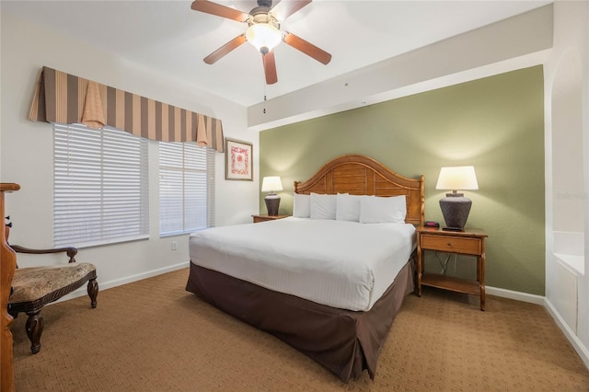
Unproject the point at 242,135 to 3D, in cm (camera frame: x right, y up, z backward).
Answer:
(-102, 119, -463)

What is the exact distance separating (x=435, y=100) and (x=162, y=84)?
3.75 meters

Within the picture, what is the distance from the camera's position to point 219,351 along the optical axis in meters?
1.72

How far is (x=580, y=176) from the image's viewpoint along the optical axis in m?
2.00

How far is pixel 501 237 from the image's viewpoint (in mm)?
2617

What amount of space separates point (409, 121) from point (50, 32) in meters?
4.24

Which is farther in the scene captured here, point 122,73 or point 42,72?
point 122,73

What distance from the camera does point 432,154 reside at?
303 cm

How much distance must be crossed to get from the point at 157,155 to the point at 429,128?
3.74 metres

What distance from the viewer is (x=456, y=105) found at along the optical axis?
2.85 m

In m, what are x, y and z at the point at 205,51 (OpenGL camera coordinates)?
(-1.06, 1.73, -2.80)

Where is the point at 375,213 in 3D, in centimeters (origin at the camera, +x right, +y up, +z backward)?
(104, -22, -301)

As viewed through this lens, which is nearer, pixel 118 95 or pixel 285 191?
pixel 118 95

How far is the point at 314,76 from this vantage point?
346cm

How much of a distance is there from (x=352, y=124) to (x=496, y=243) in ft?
7.88

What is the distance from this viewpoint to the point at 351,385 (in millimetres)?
1404

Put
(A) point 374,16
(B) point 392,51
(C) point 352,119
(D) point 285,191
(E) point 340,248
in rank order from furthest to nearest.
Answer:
(D) point 285,191 → (C) point 352,119 → (B) point 392,51 → (A) point 374,16 → (E) point 340,248

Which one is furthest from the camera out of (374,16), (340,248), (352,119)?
(352,119)

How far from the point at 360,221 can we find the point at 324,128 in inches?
70.9

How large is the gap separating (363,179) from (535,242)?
1973 mm

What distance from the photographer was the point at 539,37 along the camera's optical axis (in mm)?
2221

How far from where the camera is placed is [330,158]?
3977 mm

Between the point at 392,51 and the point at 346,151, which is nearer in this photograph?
the point at 392,51
